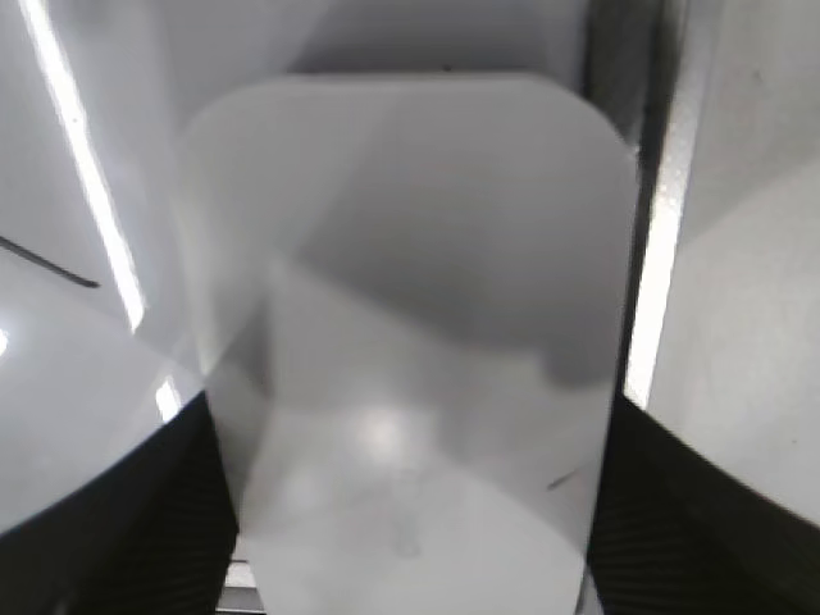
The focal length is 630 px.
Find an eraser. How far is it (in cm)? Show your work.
Position in the image: (410, 231)
Opposite edges: (228, 344), (618, 344)
Size in pixels = 618 - 228 = 390 px
Actual size ≈ 5.5 cm
Distance from the camera = focal length · actual size / size in pixels = 630 · 5.5 / 390 = 8.9 cm
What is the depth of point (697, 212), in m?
0.12
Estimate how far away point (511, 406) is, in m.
0.09
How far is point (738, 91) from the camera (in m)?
0.11
